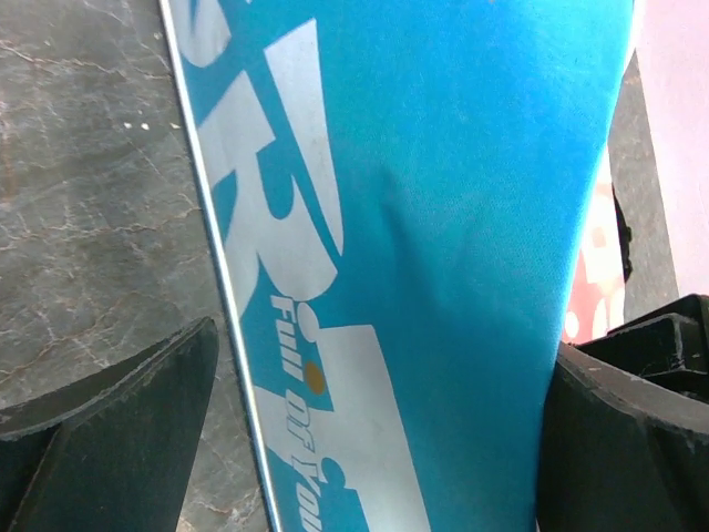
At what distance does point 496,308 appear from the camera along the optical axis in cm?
10.3

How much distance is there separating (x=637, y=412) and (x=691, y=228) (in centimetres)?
75.2

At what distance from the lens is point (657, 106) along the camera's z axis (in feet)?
2.25

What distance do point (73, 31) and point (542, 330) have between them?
0.21 metres

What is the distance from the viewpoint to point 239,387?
22.8cm

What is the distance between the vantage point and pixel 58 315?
185 millimetres

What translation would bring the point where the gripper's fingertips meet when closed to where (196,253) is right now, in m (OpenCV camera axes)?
(-0.074, -0.025, 0.073)

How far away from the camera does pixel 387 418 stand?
128 mm

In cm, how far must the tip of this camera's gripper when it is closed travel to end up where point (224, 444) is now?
11.4

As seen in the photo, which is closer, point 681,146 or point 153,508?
point 153,508

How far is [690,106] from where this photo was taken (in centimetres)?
65.7

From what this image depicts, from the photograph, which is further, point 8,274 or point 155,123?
point 155,123

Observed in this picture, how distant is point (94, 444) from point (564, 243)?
9.3 cm

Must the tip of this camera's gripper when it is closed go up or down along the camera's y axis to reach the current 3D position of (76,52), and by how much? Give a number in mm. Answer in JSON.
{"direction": "up", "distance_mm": 107}

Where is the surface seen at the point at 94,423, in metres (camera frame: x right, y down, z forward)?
(-0.044, 0.027, 0.081)

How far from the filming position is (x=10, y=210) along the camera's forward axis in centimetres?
17.9

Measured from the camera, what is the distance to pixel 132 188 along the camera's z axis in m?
0.21

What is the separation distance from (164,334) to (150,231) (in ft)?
0.15

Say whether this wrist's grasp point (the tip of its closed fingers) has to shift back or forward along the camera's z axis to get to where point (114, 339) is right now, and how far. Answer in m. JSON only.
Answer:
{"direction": "forward", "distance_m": 0.047}

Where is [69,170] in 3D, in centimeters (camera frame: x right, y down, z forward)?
(-11.4, -3.8, 19.2)

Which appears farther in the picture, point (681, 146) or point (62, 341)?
point (681, 146)

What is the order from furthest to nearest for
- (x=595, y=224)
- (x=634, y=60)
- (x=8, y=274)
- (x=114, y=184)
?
(x=634, y=60), (x=595, y=224), (x=114, y=184), (x=8, y=274)

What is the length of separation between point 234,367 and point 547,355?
0.16 metres

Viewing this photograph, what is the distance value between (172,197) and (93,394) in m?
0.15

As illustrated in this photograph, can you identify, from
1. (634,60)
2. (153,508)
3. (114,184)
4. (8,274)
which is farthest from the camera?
(634,60)

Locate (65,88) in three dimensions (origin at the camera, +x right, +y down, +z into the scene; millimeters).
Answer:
(-116, -72, 194)

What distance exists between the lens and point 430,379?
0.12 meters
